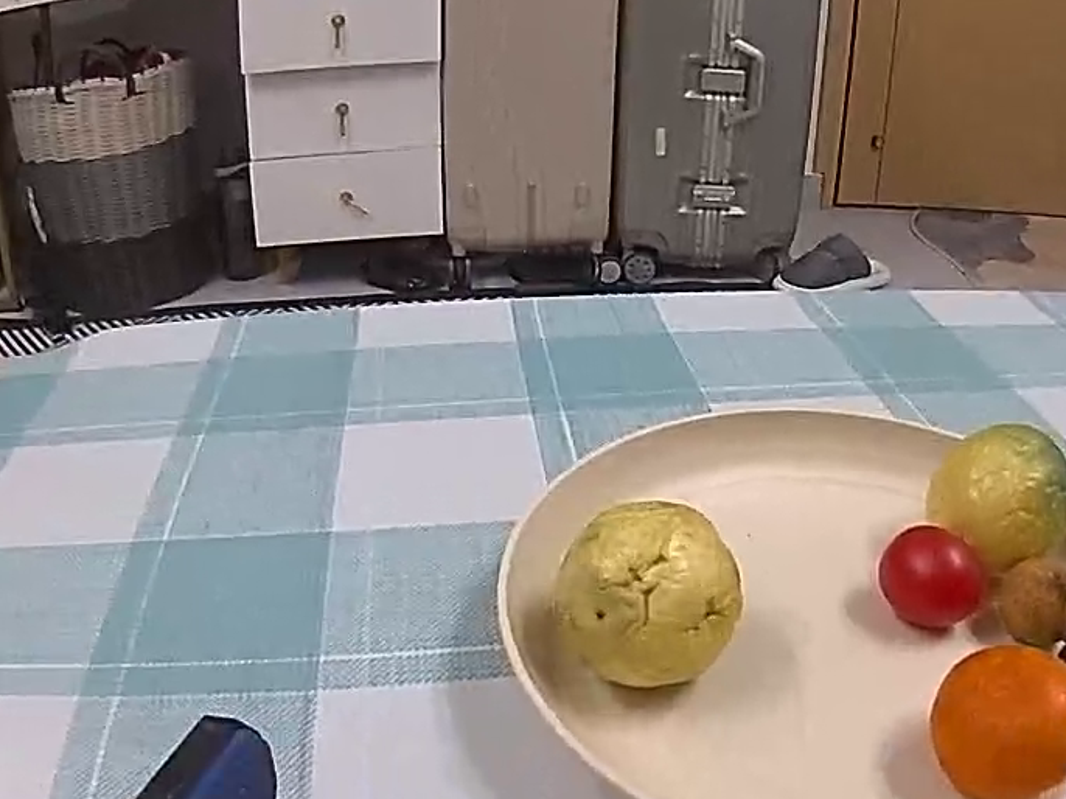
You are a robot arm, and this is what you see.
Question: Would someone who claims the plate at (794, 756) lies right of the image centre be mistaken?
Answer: no

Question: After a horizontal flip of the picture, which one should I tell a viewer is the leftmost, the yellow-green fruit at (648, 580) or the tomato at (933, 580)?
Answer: the tomato

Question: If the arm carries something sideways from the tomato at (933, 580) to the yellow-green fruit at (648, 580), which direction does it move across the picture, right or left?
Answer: left

